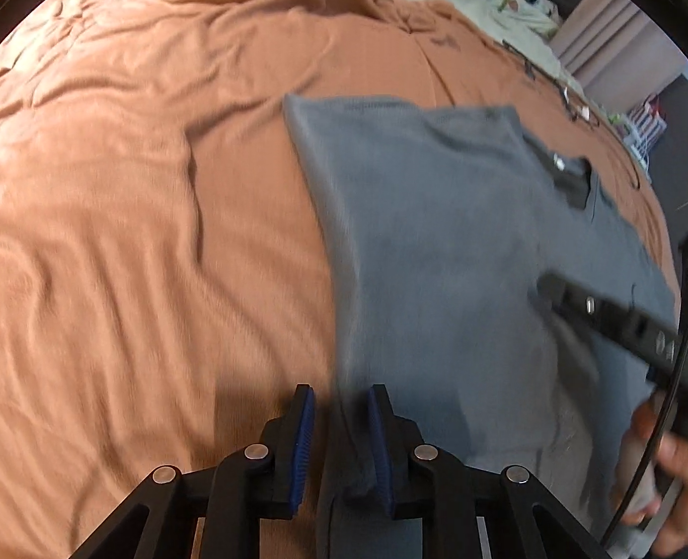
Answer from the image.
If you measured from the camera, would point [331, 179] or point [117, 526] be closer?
point [117, 526]
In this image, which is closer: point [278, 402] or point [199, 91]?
point [278, 402]
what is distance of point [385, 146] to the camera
176 mm
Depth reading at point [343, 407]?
112 mm
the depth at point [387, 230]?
150 mm
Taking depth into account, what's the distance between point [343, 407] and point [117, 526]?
91 mm
